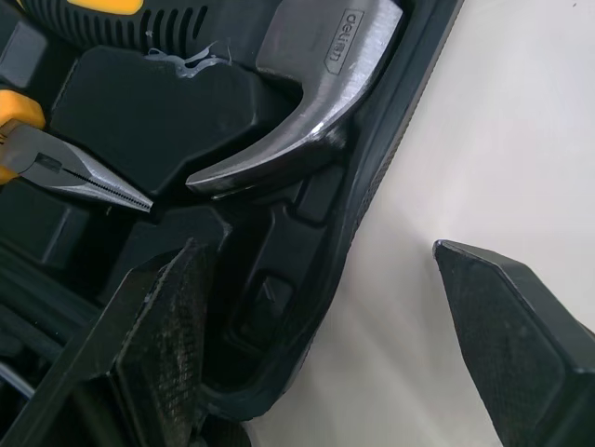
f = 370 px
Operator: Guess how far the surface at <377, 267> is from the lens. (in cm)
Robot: Roughly 11.3 centimeters.
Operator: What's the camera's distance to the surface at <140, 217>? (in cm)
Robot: Roughly 11.5 centimeters.
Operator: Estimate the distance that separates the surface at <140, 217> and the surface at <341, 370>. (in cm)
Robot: Roughly 7.8 centimeters.
